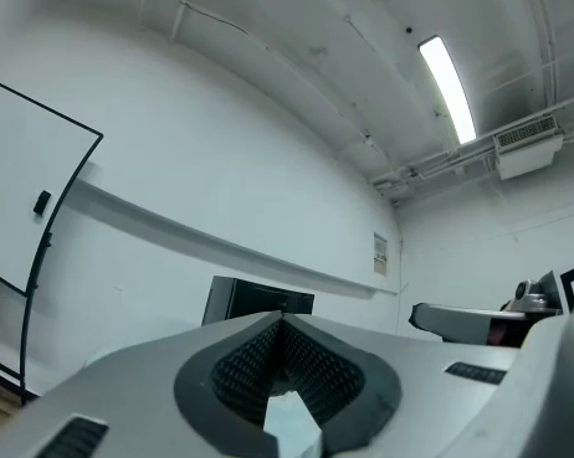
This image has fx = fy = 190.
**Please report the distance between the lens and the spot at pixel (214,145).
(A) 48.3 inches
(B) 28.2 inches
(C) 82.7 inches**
(A) 48.3 inches

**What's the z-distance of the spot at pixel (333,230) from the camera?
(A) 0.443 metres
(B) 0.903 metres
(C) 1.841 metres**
(C) 1.841 metres

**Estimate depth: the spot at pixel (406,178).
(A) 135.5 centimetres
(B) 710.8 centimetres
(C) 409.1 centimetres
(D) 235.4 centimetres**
(D) 235.4 centimetres

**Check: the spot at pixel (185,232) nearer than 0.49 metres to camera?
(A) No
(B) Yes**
(A) No

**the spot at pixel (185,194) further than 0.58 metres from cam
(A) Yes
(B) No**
(A) Yes

